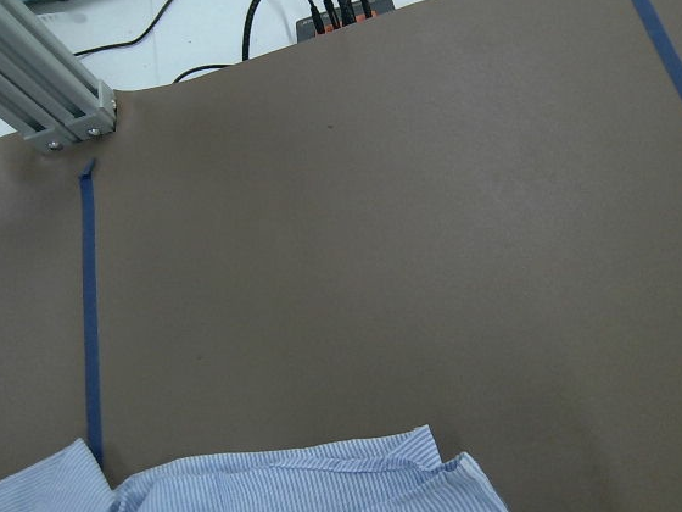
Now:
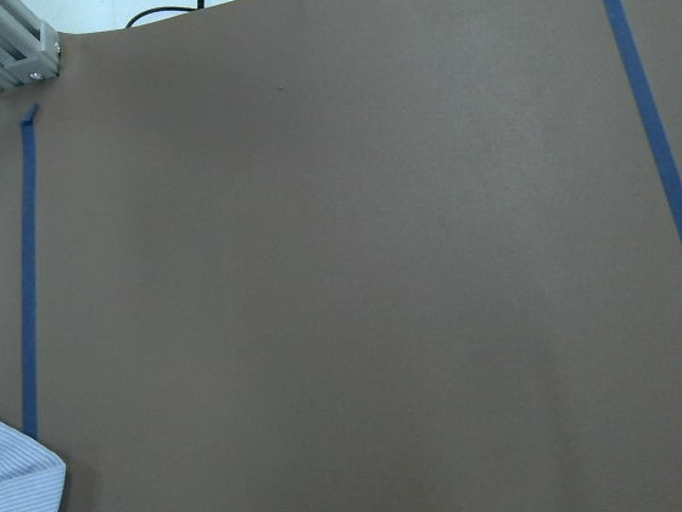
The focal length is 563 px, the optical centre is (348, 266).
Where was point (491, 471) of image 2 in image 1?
[582, 494]
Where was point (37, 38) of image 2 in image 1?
[95, 95]
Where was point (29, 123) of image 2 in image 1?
[88, 177]
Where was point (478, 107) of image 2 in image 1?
[527, 128]
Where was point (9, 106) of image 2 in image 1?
[67, 163]
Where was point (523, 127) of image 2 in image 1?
[575, 143]
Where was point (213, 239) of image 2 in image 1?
[272, 274]
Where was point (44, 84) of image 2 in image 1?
[101, 140]
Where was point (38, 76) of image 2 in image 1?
[96, 131]
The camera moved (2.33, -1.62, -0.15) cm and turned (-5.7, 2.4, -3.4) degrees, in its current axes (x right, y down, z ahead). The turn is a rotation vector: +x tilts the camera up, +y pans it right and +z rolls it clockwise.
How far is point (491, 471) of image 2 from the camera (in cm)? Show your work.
Same point in image 1: (582, 494)
Lens distortion: small
Corrected for the turn = (582, 494) rotated by (5.7, -2.4, 3.4) degrees = (536, 440)
Disparity in x = 536 − 491 = 45 px
Pixels from centre = 536 − 348 = 188 px
Depth = (focal length × move right − pixels from centre × move ahead) ÷ disparity = (563 × 2.33 − 188 × (-0.15)) ÷ 45 = (1311.79 − (-28.2)) ÷ 45 = 1339.99 ÷ 45 = 29.8 cm
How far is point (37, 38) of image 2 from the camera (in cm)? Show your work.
Same point in image 1: (95, 95)
Lens distortion: small
Corrected for the turn = (95, 95) rotated by (5.7, -2.4, 3.4) degrees = (69, 11)
Disparity in x = 69 − 37 = 32 px
Pixels from centre = 69 − 348 = -279 px
Depth = (focal length × move right − pixels from centre × move ahead) ÷ disparity = (563 × 2.33 − (-279) × (-0.15)) ÷ 32 = (1311.79 − 41.85) ÷ 32 = 1269.94 ÷ 32 = 39.7 cm
